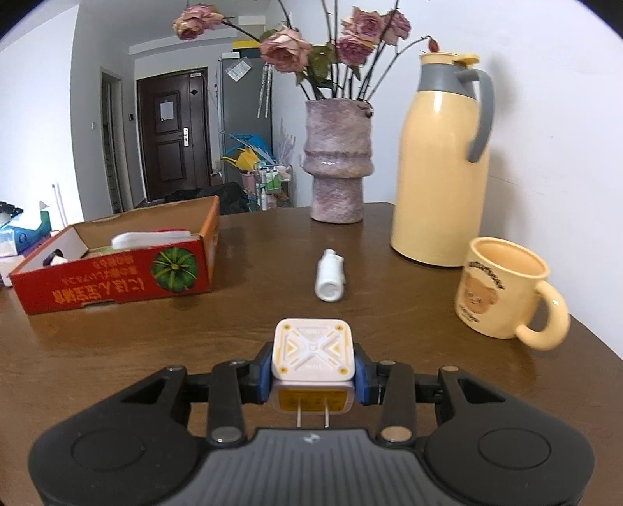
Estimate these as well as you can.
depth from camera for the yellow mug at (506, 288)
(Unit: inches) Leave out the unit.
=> 9.0
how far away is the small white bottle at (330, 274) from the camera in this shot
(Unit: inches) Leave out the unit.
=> 12.8
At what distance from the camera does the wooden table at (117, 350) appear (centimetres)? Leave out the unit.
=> 24.1
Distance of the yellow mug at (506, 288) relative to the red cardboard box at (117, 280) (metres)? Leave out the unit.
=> 0.428
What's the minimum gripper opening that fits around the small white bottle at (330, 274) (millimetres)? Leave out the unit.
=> 34
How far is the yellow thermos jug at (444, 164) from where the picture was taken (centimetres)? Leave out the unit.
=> 33.0
